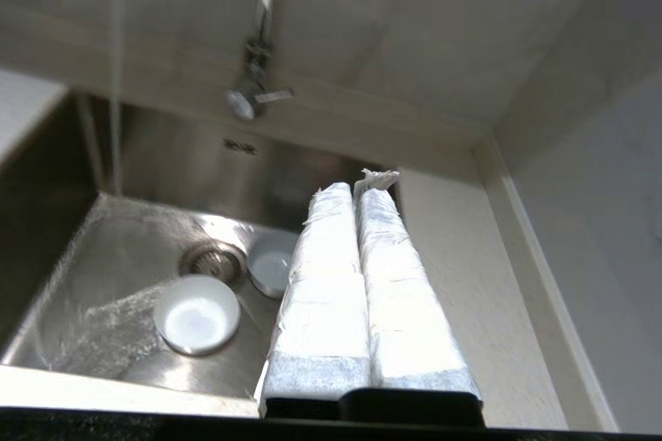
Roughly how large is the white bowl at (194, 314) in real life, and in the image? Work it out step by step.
Real size: about 12.3 cm
Opposite edges: (162, 337), (231, 290)
Size in pixels = sqrt((231 - 162)^2 + (337 - 290)^2) = 83 px
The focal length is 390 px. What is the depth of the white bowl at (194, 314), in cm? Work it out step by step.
Depth = focal length * real size / size in pixels = 390 * 12.3 / 83 = 57.8 cm
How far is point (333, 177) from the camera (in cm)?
67.0
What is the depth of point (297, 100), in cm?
66.2
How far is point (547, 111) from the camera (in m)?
0.579
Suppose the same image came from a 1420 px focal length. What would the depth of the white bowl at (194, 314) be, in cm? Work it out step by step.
Depth = focal length * real size / size in pixels = 1420 * 12.3 / 83 = 210.4 cm
